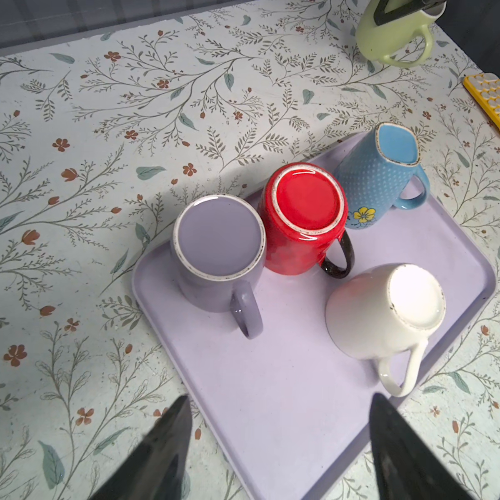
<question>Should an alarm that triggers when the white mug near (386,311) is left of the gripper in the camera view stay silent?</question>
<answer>yes</answer>
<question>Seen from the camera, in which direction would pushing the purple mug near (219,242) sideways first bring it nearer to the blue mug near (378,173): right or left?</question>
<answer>right</answer>
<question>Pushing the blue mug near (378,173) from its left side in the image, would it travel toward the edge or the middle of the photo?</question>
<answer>the edge</answer>
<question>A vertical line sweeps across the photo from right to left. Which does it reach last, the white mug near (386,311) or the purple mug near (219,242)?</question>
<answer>the purple mug</answer>
